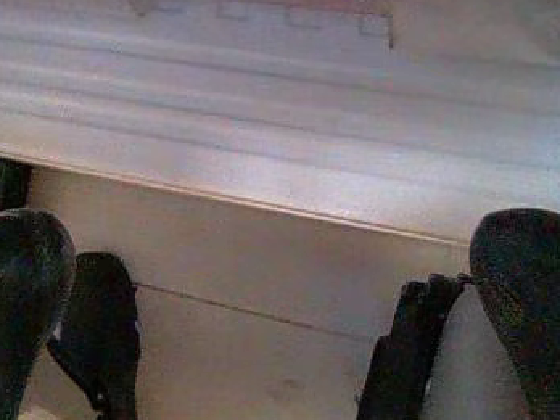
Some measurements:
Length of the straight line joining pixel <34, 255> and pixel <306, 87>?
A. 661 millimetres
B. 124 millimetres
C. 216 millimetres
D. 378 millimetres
D

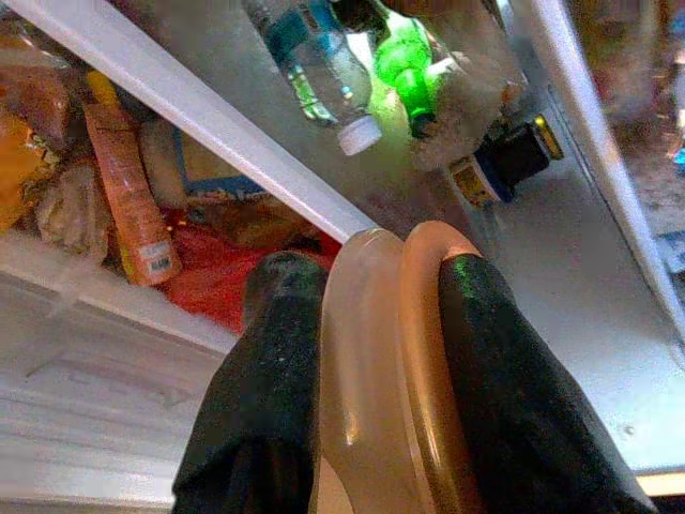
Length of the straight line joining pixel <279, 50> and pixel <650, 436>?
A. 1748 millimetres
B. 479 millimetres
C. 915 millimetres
B

